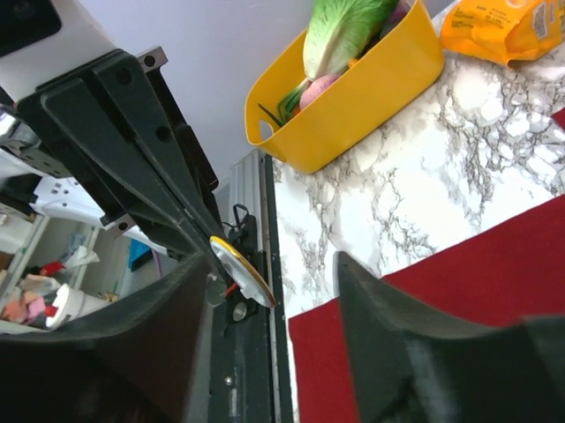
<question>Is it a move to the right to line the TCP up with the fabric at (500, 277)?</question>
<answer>Yes</answer>
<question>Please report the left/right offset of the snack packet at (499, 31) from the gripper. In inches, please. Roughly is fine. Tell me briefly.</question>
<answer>Something like 10 inches to the right.</answer>
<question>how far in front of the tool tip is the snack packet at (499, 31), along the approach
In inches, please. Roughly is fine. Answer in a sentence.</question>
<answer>I'd say 12 inches.</answer>
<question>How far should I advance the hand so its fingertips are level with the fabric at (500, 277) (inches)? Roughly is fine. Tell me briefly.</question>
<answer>3 inches or so.</answer>
